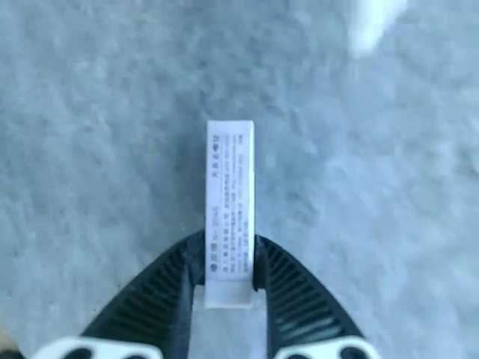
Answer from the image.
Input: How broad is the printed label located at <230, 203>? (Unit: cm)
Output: The width across the printed label located at <230, 203> works out to 1.6 cm.
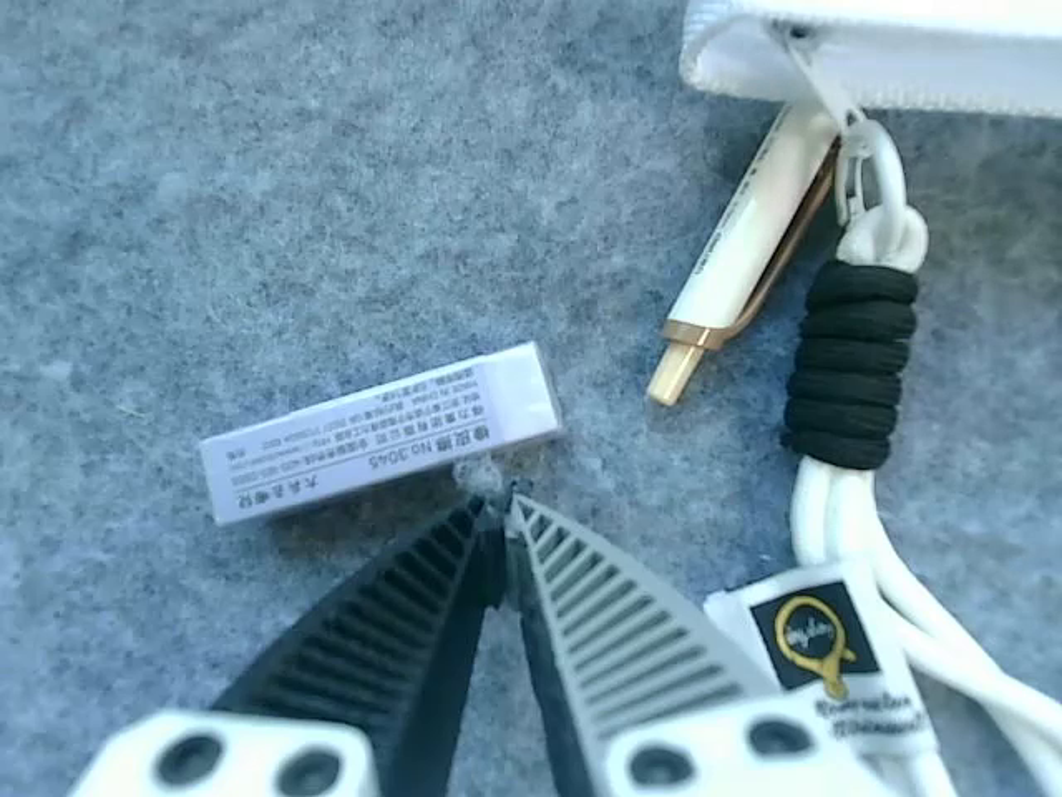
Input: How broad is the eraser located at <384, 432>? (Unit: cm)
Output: The width across the eraser located at <384, 432> works out to 1.5 cm.
